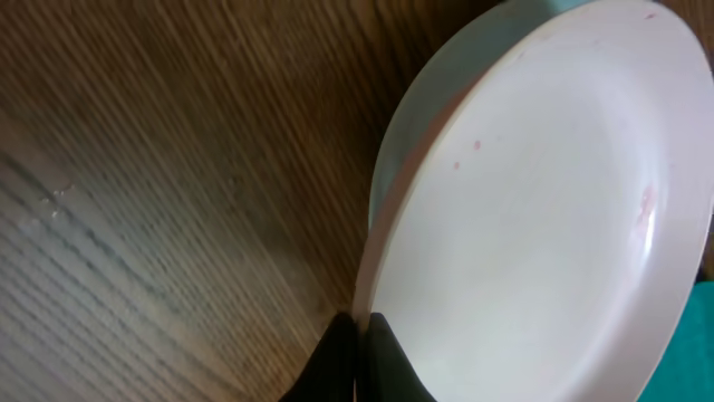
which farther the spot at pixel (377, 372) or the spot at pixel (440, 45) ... the spot at pixel (440, 45)
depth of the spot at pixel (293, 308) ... 18.0 cm
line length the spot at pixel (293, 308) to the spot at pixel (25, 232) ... 11.5 cm
